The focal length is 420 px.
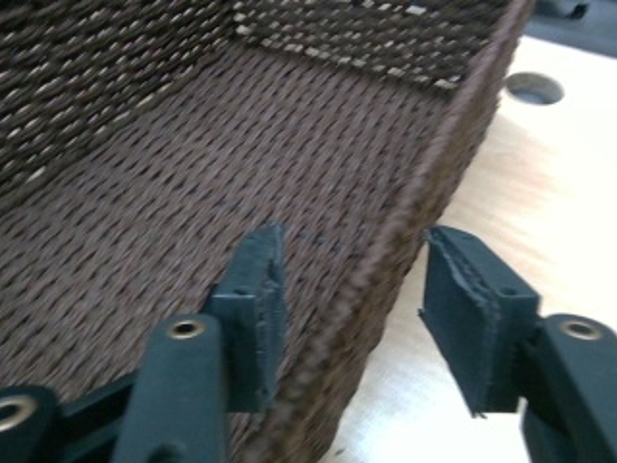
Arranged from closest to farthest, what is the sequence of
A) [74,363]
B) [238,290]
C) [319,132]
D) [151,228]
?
[238,290]
[74,363]
[151,228]
[319,132]

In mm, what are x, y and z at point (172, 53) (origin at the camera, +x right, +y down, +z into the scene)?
(-111, -146, 343)

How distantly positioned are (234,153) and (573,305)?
230mm

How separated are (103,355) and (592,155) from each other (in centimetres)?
34.0

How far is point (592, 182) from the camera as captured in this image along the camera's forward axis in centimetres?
28.0

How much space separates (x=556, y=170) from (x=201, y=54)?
0.985ft

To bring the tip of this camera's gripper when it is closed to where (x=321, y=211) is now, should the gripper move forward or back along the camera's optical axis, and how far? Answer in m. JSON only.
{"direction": "forward", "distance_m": 0.149}

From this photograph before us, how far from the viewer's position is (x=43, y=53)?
264mm

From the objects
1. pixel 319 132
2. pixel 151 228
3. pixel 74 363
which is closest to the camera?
pixel 74 363

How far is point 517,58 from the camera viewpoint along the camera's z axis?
14.79 inches

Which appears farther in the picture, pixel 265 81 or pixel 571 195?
pixel 265 81

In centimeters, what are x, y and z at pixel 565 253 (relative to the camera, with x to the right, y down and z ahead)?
(15.4, 1.3, 24.6)

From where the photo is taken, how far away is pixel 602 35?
1489 millimetres

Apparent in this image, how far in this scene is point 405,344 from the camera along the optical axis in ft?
0.722

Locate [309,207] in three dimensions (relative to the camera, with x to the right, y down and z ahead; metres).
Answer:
(0.001, -0.015, 0.263)

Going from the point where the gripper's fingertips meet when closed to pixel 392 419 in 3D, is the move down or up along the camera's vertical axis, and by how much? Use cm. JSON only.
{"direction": "down", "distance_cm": 8.1}

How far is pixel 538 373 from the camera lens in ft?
0.216

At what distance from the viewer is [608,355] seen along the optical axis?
0.200 ft

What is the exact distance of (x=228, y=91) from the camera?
34.2 centimetres

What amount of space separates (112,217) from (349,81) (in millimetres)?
210

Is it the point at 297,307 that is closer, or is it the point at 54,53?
the point at 297,307

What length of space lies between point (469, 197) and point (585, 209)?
0.240ft

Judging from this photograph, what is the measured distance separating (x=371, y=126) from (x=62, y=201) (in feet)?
0.709

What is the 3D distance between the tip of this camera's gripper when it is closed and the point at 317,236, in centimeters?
13.7

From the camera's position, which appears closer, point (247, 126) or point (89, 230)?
point (89, 230)

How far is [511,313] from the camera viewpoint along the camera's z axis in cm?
7.0

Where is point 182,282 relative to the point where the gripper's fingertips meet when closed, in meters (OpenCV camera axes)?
(-0.081, 0.020, 0.119)
